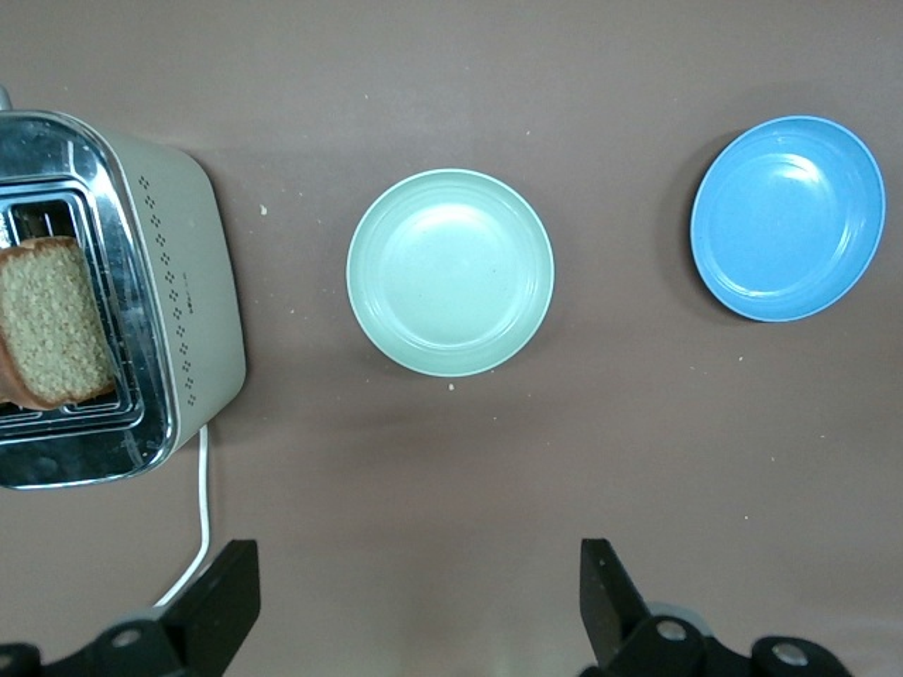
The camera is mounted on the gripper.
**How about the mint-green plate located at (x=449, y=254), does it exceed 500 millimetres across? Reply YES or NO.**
NO

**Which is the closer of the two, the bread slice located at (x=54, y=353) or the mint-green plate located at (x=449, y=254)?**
Closer: the bread slice

